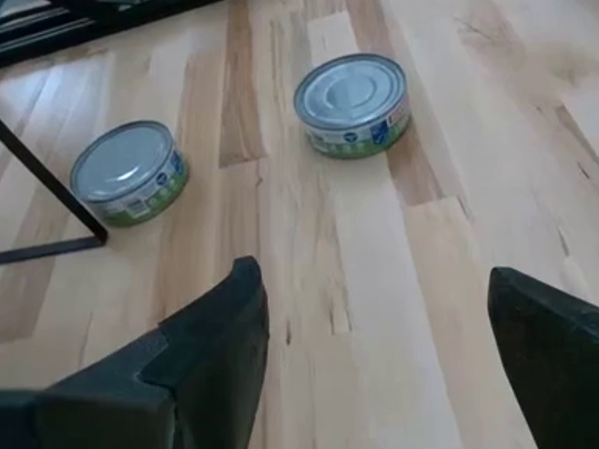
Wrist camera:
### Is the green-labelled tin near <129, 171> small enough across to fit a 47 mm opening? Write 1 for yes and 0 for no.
0

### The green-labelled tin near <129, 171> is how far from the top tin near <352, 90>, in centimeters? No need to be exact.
~18 cm

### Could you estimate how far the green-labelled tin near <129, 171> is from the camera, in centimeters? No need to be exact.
Around 38 cm.

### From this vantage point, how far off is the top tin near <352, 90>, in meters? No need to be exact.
Estimated at 0.37 m.

